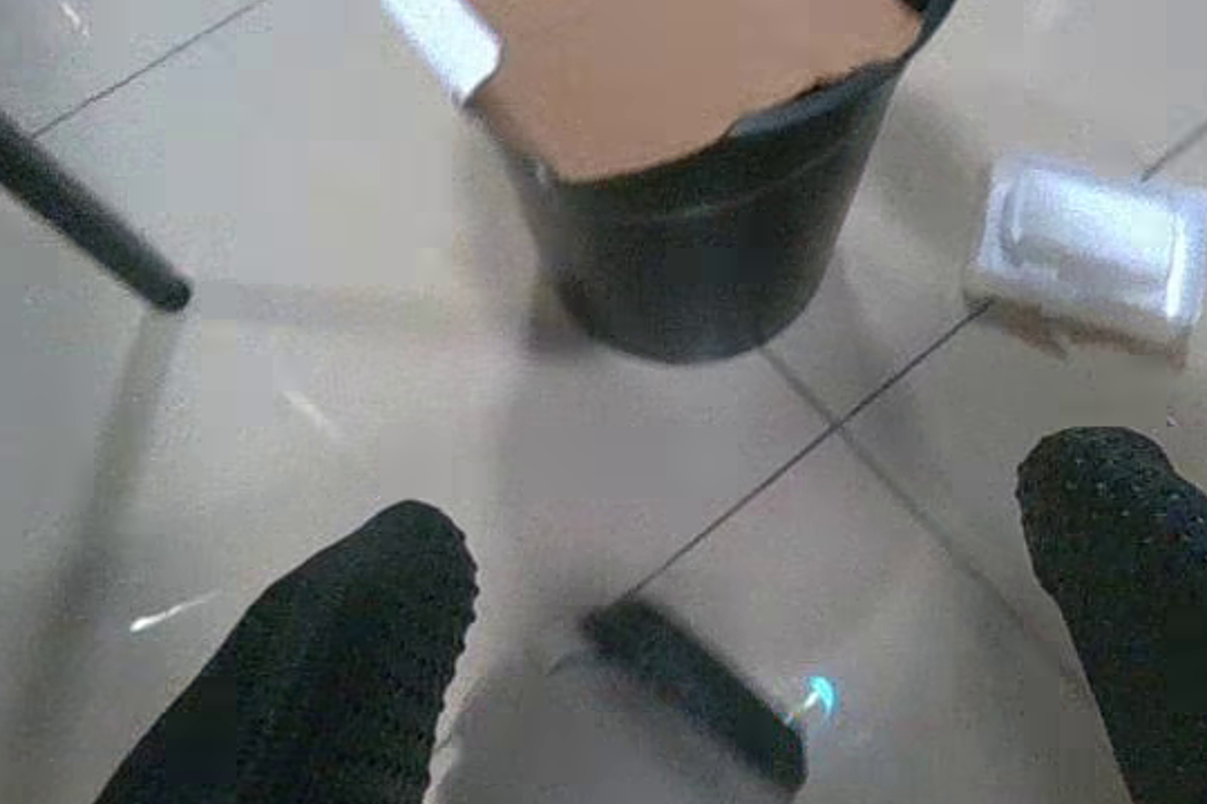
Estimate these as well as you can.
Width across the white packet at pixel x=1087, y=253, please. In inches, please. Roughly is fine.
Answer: Approximately 4 inches.
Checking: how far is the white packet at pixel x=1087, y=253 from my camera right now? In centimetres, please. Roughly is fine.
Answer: Approximately 60 centimetres.
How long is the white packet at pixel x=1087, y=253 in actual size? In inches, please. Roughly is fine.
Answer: Approximately 6 inches.
